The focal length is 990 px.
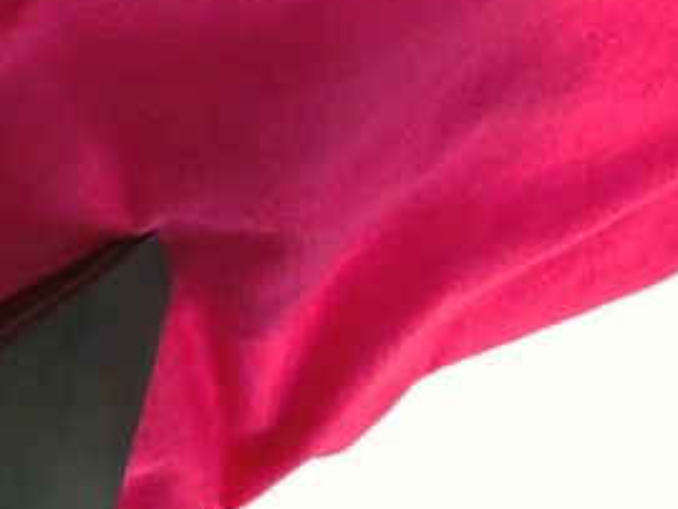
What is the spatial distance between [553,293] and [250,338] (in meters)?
0.073

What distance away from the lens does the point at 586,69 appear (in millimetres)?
161

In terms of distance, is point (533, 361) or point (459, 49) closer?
point (459, 49)

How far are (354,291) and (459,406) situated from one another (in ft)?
0.218

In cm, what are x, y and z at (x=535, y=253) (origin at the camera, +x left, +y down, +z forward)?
(-3.3, 0.0, 18.0)

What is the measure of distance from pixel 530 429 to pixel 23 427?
151 mm

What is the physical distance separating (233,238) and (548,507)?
0.153 meters

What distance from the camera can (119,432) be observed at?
0.138 metres

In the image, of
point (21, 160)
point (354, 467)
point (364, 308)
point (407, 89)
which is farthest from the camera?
point (354, 467)

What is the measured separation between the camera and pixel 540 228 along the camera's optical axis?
177 mm

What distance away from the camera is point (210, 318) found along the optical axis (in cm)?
15.3

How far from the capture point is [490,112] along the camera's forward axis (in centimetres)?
15.7

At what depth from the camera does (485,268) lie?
176 millimetres

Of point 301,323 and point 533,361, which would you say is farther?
point 533,361

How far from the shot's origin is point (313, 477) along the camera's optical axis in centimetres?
21.4

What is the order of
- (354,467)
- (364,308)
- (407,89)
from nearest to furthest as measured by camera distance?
(407,89) < (364,308) < (354,467)

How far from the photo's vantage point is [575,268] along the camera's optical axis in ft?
0.657

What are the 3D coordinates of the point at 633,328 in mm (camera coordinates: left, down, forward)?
(-66, 17, 232)

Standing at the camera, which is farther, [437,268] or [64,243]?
[437,268]

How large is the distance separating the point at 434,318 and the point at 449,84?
4.6 cm

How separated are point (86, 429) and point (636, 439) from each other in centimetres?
17.4

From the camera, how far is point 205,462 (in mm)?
168

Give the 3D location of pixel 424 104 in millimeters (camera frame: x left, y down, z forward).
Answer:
(-11, -23, 148)
